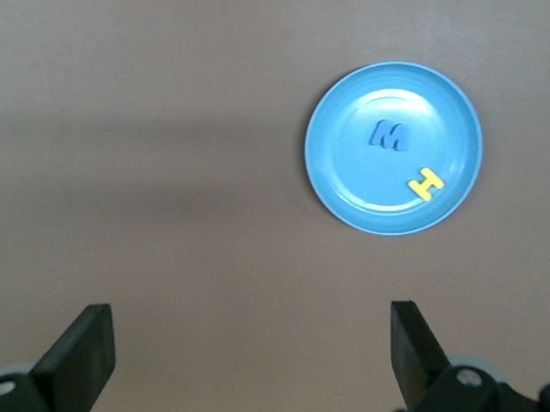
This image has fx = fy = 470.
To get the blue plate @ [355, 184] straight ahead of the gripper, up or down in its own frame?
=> Down.
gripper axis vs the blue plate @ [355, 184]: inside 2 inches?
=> No.
